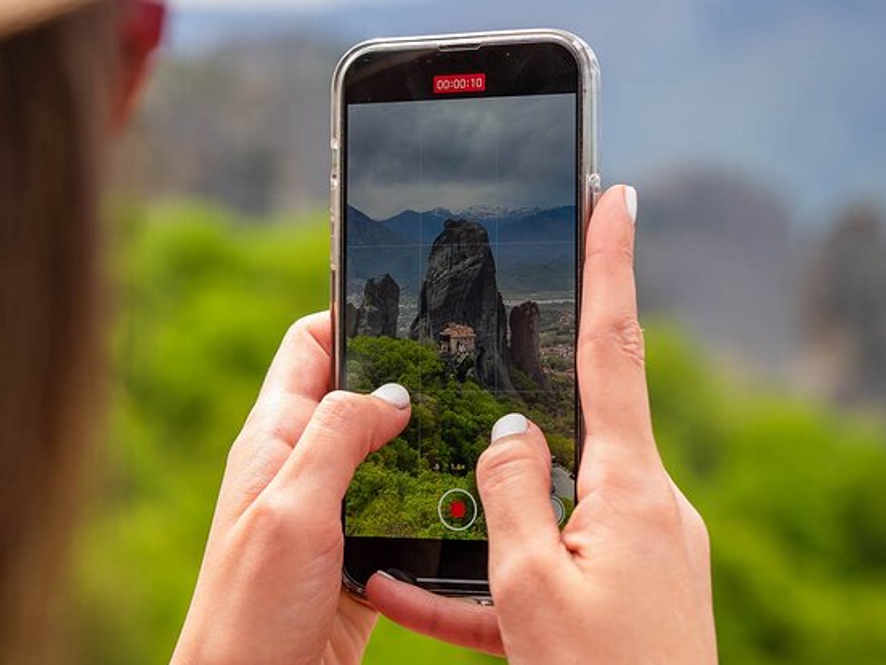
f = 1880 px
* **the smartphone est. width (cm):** 7.0
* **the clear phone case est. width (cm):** 8.2
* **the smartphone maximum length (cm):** 15.8
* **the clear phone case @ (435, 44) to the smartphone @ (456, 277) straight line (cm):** 6.7
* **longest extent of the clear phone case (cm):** 16.4
